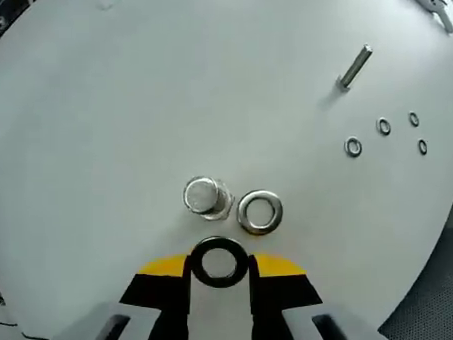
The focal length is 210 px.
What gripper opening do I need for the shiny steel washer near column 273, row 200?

about 0.035m

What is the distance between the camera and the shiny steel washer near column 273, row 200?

about 0.160m

